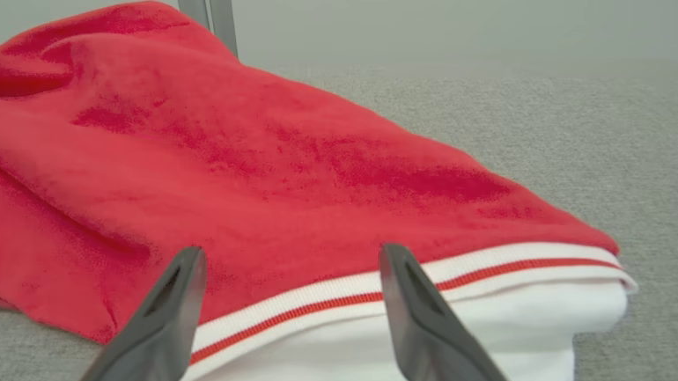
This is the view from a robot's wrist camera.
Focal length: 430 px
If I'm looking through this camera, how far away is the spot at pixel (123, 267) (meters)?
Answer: Somewhere near 0.163 m.
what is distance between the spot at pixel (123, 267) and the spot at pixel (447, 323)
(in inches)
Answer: 5.3 in
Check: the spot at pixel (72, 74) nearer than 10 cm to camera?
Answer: no
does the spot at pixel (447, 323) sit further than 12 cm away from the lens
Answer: no
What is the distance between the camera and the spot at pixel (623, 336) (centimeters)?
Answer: It's about 16.8 cm away.
